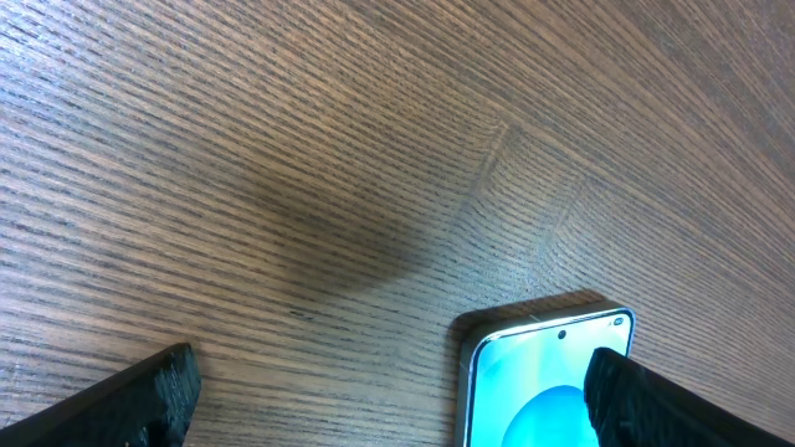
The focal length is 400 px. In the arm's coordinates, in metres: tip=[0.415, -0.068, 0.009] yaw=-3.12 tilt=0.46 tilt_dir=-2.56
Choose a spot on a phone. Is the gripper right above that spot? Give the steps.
Phone: pixel (526, 355)
Spot straight below the gripper: (364, 326)
Error right in the picture ≈ 0.052 m
Error up in the picture ≈ -0.016 m
Picture right, in the arm's axes = (cos(yaw), sin(yaw)) = (cos(-3.12), sin(-3.12)) = (-1.000, -0.022)
Picture up, in the arm's axes = (-sin(yaw), cos(yaw)) = (0.022, -1.000)
Move = error right · picture right + error up · picture up = 0.052 · (-1.000, -0.022) + (-0.016) · (0.022, -1.000) = (-0.052, 0.015) m
Target = tip + move = (0.415, -0.068) + (-0.052, 0.015) = (0.363, -0.053) m
Distance to move = √((-0.052)² + 0.015²) = 0.054 m
Lined up (within 0.02 m)? 0.054 ≥ 0.02, so no
